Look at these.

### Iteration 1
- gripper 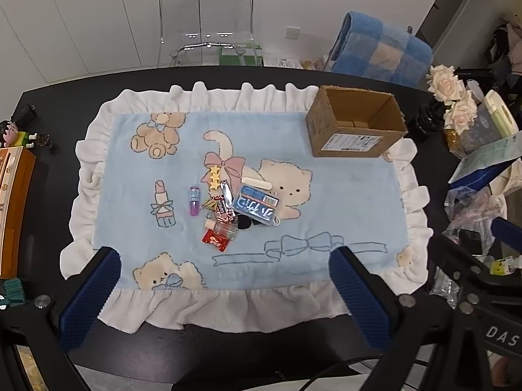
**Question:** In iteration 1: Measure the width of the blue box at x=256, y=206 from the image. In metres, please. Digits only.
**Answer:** 0.049


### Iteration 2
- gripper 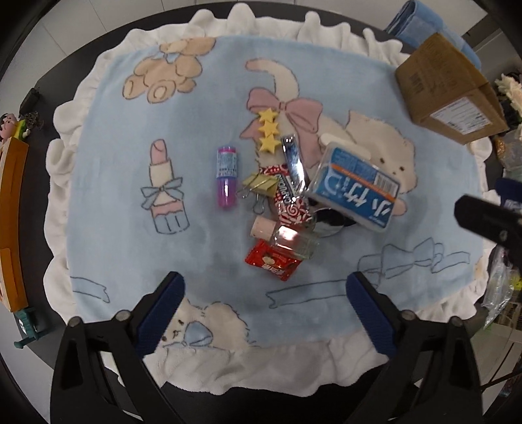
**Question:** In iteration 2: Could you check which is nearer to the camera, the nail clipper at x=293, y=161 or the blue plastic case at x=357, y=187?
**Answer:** blue plastic case

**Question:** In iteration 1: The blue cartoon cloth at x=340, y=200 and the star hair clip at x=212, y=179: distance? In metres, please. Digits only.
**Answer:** 0.259

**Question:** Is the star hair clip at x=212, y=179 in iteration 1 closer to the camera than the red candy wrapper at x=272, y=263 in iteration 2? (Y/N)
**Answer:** N

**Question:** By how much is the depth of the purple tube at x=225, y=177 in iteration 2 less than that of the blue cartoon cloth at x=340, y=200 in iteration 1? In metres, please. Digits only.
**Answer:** 0.294

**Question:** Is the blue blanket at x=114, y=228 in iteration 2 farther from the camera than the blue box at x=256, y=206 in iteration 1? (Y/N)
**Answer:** N

